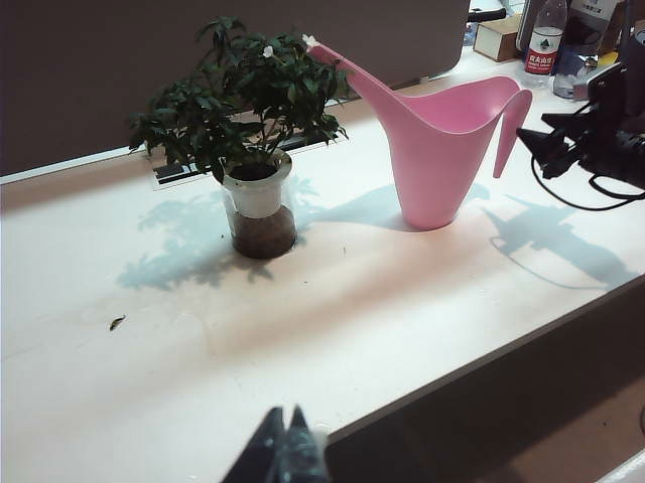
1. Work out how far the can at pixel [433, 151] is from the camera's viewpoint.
Somewhere near 61.7 centimeters.
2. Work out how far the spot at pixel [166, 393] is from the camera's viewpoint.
Somewhere near 53.3 centimeters.
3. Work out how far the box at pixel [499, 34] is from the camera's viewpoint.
Somewhere near 124.7 centimeters.
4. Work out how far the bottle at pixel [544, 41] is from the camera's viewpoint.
Somewhere near 107.1 centimeters.
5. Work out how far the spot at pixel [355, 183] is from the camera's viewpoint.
Somewhere near 84.9 centimeters.
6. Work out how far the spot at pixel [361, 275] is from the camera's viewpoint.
Somewhere near 67.3 centimeters.
